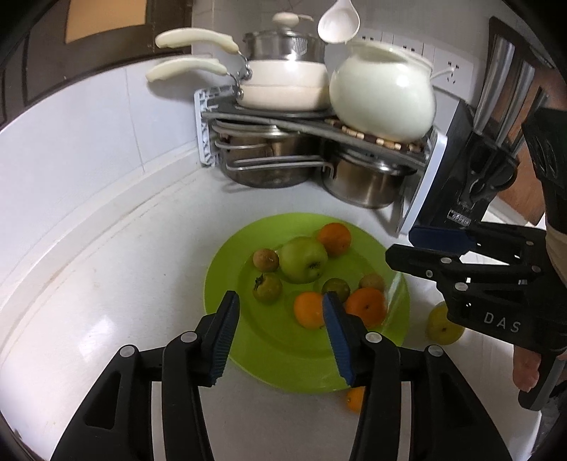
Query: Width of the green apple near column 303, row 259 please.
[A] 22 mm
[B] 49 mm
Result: [B]
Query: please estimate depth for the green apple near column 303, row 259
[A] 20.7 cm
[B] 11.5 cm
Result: [A]
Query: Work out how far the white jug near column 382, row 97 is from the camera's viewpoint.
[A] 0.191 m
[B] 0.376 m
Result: [A]
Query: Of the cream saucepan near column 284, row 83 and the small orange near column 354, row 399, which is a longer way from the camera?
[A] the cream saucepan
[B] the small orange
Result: [A]
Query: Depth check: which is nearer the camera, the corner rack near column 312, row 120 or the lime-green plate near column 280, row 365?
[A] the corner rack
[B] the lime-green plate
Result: [B]
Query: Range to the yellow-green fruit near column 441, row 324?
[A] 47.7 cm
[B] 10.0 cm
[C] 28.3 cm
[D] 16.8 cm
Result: [D]
